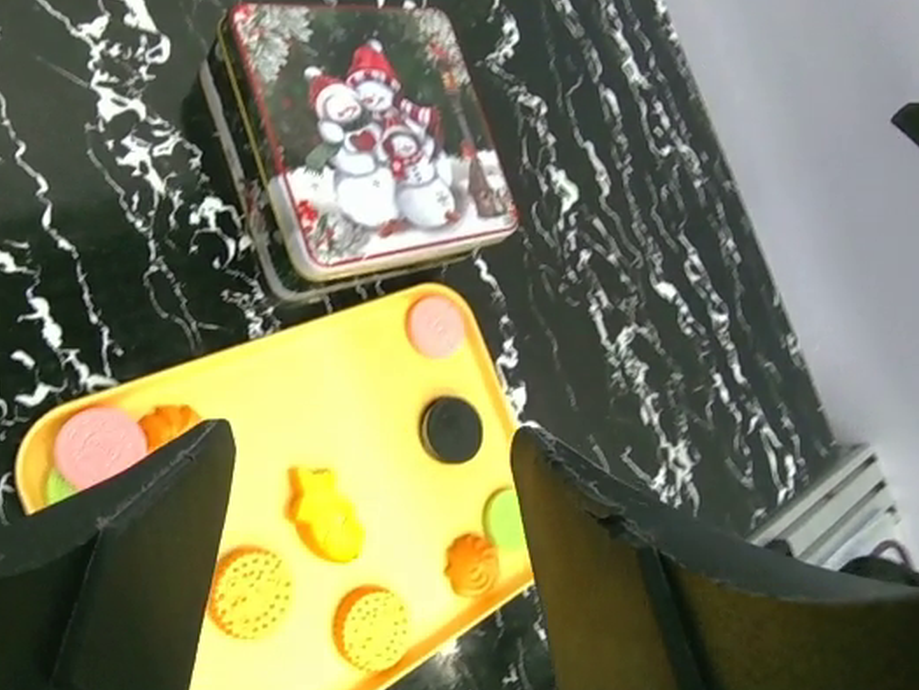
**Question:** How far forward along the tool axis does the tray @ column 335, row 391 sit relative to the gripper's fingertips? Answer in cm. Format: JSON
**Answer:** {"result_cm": 18.4}

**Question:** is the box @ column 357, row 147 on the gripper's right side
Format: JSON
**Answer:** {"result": false}

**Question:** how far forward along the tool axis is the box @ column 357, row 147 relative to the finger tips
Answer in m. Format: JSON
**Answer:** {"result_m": 0.281}

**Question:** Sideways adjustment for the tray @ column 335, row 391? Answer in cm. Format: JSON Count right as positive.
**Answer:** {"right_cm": -3.0}

